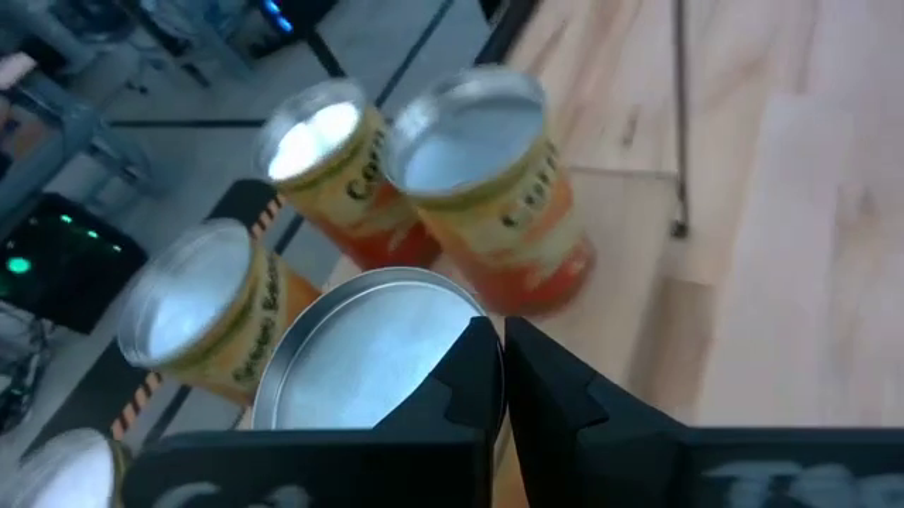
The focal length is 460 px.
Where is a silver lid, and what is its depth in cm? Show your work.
Pixel: (187, 287)
Opposite edges: (123, 352), (245, 230)
Size in the image = sqrt((245 - 123)**2 + (352 - 230)**2) = 173 px
True size ~ 6.7 cm
Depth = focal length * true size / size in the image = 460 * 6.7 / 173 = 17.8 cm
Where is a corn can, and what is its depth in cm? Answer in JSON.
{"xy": [478, 174], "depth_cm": 15.8}
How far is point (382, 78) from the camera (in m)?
2.251
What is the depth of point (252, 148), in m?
2.350
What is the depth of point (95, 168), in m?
2.582
